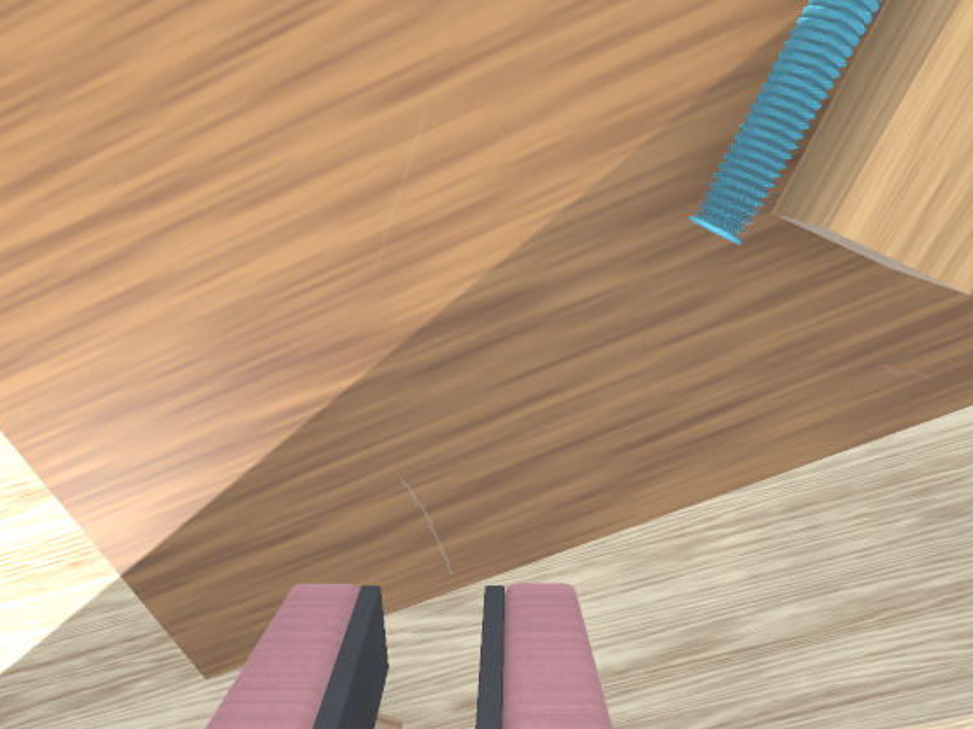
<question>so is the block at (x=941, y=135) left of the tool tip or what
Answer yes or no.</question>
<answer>No</answer>
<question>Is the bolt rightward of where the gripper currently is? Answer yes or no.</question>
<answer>Yes</answer>
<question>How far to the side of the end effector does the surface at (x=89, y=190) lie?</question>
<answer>Best guess: 10.6 cm to the left.</answer>
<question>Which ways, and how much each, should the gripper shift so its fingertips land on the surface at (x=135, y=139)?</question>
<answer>9.0 cm to the left, 5.8 cm up and 12.1 cm forward in the hand's frame.</answer>
